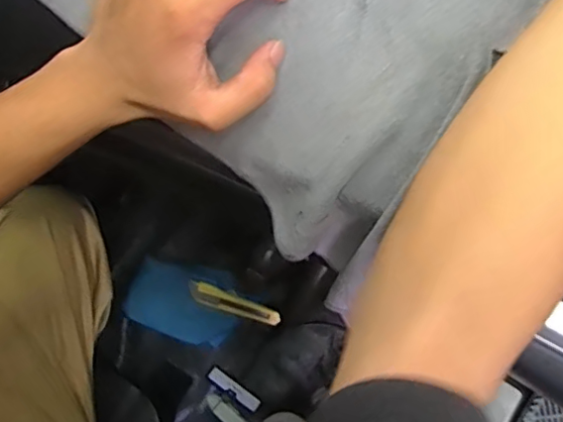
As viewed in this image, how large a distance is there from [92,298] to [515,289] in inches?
20.58

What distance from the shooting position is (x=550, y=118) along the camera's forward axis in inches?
9.22

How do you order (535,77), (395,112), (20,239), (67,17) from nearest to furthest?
(535,77)
(395,112)
(67,17)
(20,239)

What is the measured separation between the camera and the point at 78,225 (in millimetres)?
651

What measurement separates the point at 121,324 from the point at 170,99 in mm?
706

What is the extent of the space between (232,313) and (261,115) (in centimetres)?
63.8

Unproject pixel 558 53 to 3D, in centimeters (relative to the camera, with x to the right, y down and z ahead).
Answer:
(11.6, -6.6, 23.4)

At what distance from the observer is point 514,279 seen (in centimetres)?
23.9

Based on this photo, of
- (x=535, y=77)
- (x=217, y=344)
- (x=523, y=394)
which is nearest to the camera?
(x=535, y=77)

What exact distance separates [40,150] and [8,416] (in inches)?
13.49

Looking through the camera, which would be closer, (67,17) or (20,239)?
(67,17)

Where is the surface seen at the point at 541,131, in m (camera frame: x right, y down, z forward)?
(0.109, -0.034, 0.236)

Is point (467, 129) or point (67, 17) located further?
point (67, 17)

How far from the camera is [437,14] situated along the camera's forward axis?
29.1 centimetres

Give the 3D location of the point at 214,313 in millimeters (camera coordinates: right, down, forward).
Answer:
(-108, 166, 940)

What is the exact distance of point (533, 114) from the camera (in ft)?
0.777

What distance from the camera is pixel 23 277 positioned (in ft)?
1.972

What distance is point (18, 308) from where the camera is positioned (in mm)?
592

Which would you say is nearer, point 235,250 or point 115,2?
point 115,2

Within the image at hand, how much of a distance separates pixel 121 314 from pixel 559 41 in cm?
82.4

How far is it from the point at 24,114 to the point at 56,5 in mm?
77

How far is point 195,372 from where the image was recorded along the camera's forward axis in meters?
0.938

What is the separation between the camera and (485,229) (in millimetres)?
244
